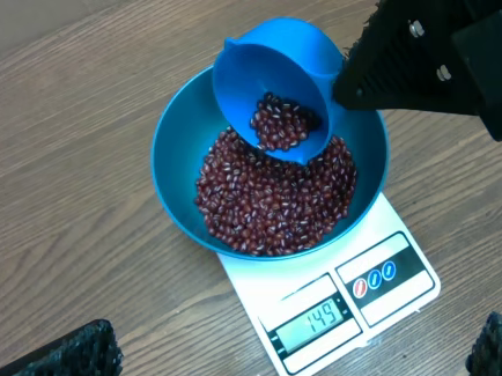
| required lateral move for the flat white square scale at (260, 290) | Left. |
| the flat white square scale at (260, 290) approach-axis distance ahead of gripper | 17.7 centimetres. |
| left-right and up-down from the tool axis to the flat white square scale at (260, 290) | Left by 3.4 centimetres, down by 12.4 centimetres. |
